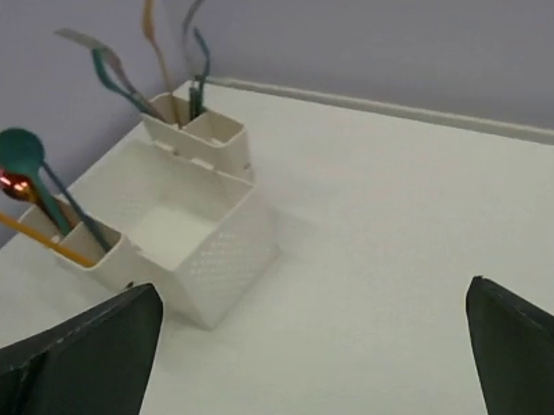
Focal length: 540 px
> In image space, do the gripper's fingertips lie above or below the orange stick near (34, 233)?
below
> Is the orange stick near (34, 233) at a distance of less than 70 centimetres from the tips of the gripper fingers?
yes
